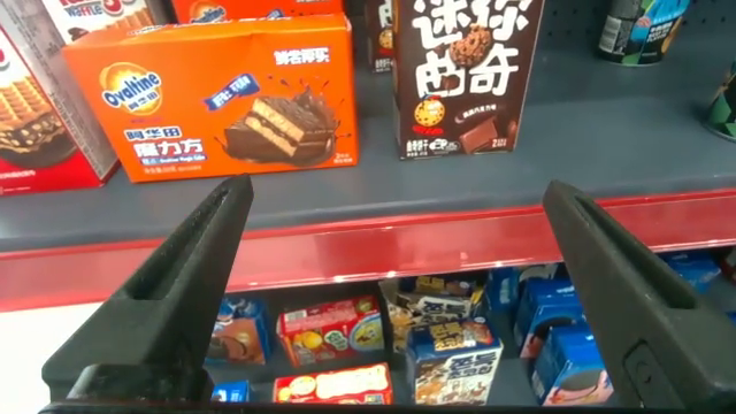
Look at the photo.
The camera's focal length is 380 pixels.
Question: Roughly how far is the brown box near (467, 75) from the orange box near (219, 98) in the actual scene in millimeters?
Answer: It's about 166 mm.

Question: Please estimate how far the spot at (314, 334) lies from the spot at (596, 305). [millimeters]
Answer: Around 500 mm, point to point.

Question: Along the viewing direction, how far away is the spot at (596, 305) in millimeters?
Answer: I'd say 96 mm.

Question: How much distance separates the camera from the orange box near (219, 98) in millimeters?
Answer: Around 246 mm.

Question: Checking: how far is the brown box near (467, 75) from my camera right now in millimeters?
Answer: Maybe 256 mm.

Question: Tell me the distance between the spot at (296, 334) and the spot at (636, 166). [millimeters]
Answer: 456 mm or so.

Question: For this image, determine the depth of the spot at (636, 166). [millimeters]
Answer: Roughly 279 mm from the viewpoint.

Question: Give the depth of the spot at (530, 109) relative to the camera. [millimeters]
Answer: 360 mm or so.

